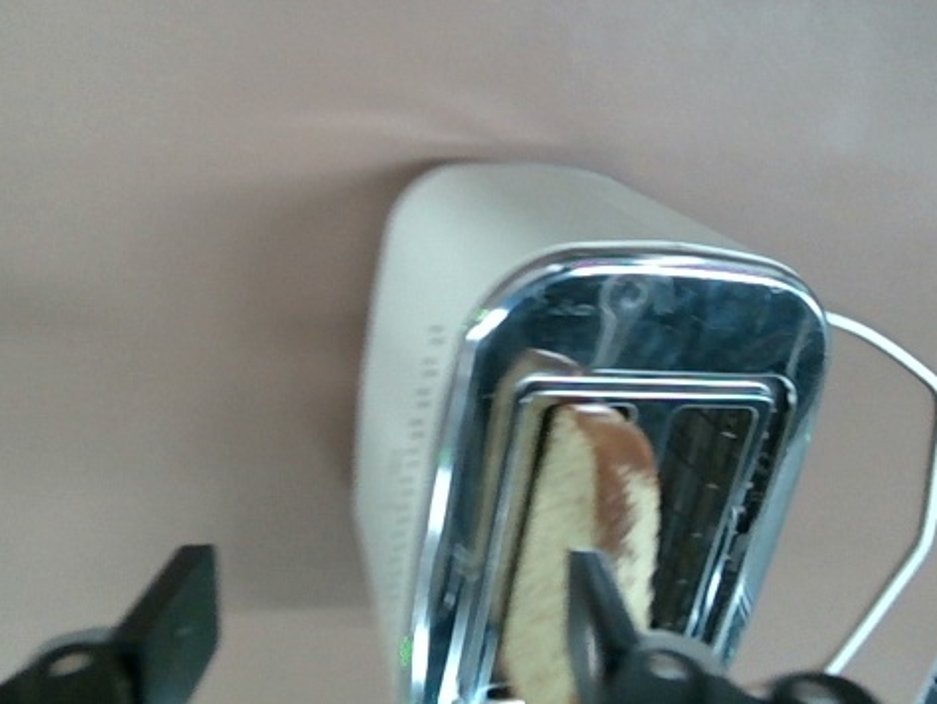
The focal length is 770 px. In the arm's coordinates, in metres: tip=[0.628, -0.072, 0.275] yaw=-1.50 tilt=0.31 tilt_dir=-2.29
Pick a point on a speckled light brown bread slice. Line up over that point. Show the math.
Speckled light brown bread slice: at (555, 506)
Going straight down, the gripper lands at: (311, 252)
Offset right in the image ≈ 0.067 m
Offset up in the image ≈ -0.045 m
Image right, in the arm's axes = (cos(yaw), sin(yaw)) = (cos(-1.50), sin(-1.50)) = (0.071, -0.997)
Image up, in the arm's axes = (-sin(yaw), cos(yaw)) = (0.997, 0.071)
Move = offset right × image right + offset up × image up = 0.067 × (0.071, -0.997) + (-0.045) × (0.997, 0.071) = (-0.040, -0.070) m
Target = tip + move = (0.628, -0.072) + (-0.040, -0.070) = (0.588, -0.142) m
Length of the move = √((-0.040)² + (-0.070)²) = 0.081 m
Lined up before the move (within 0.02 m)? 0.081 ≥ 0.02, so no
